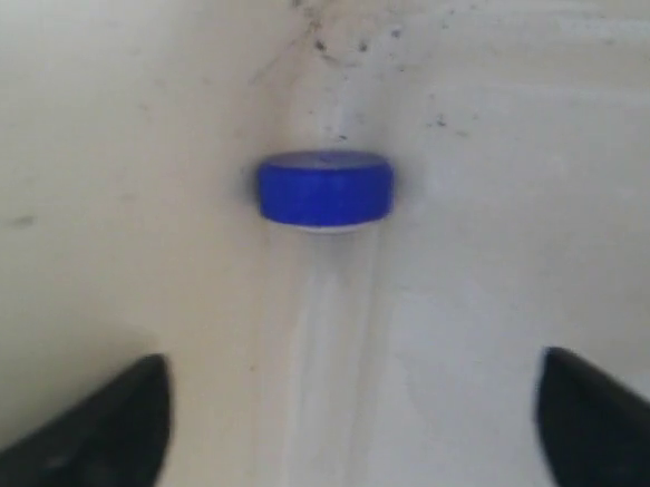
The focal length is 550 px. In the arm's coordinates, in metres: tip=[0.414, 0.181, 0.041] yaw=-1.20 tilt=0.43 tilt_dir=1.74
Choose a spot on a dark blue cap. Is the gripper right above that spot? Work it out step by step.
Dark blue cap: pixel (313, 188)
Going straight down, the gripper lands at: (407, 325)
Error right in the picture ≈ -0.015 m
Error up in the picture ≈ 0.041 m
Picture right, in the arm's axes = (cos(yaw), sin(yaw)) = (cos(-1.20), sin(-1.20)) = (0.362, -0.932)
Picture up, in the arm's axes = (-sin(yaw), cos(yaw)) = (0.932, 0.362)
Move = error right * picture right + error up * picture up = -0.015 * (0.362, -0.932) + 0.041 * (0.932, 0.362) = (0.033, 0.029) m
Target = tip + move = (0.414, 0.181) + (0.033, 0.029) = (0.447, 0.210) m
Distance to move = sqrt(0.033^2 + 0.029^2) = 0.044 m
Lined up (within 0.02 m)? 0.044 >= 0.02, so no
